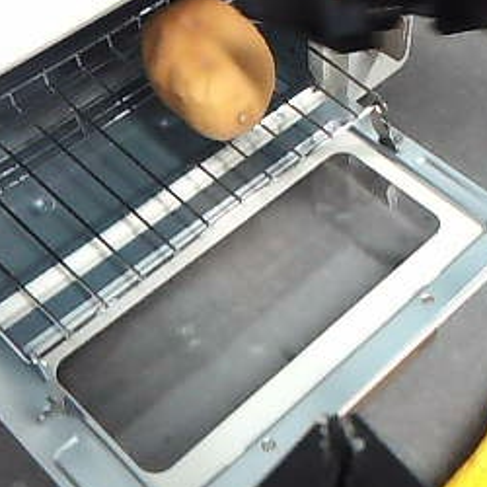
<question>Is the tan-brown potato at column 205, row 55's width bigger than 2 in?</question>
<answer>yep</answer>
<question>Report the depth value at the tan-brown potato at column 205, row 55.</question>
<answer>about 47.6 cm</answer>
